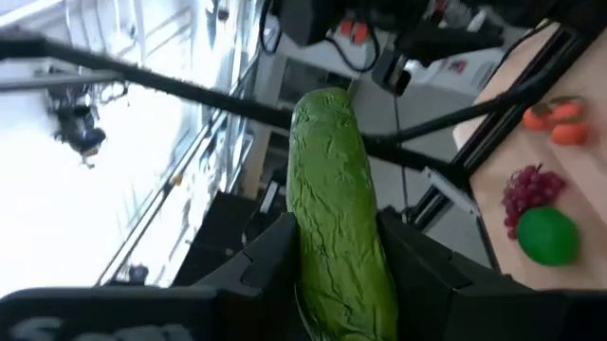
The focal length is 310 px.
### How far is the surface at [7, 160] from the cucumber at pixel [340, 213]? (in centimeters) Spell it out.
three hundred ten centimetres

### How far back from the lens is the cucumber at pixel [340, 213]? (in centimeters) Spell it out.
nine centimetres

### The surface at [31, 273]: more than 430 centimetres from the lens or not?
no

